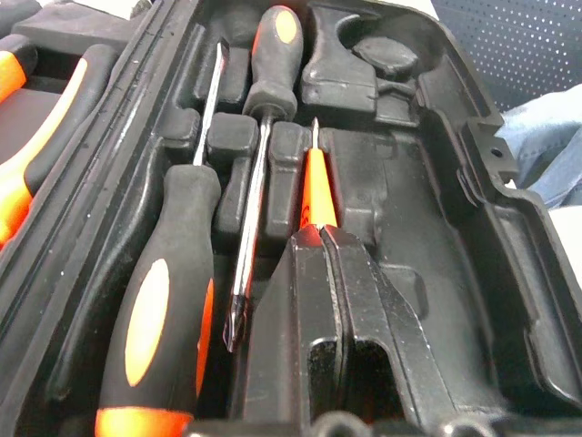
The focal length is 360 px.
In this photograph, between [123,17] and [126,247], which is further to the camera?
[123,17]

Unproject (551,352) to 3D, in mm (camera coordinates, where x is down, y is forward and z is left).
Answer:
(38, 98, -73)

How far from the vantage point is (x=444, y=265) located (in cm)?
13.2

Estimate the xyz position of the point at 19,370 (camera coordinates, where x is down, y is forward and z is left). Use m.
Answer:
(0.033, 0.076, 0.057)

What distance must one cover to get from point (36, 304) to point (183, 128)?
0.076 meters

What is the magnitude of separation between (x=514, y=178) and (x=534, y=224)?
0.070ft

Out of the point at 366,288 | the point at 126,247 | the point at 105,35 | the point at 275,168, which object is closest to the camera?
the point at 366,288

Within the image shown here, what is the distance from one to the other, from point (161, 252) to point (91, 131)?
5.2 centimetres

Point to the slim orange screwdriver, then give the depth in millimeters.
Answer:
[316, 187], 124 millimeters

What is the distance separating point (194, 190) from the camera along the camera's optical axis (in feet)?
0.379

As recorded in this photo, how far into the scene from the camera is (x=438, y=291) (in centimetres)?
12.5

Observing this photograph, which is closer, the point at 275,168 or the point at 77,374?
the point at 77,374

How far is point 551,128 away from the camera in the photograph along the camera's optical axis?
77.7cm

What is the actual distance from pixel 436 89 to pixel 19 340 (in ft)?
0.600

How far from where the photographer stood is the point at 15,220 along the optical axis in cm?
10.4

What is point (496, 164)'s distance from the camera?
133 mm

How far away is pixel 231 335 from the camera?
0.094 meters

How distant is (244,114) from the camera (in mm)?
152
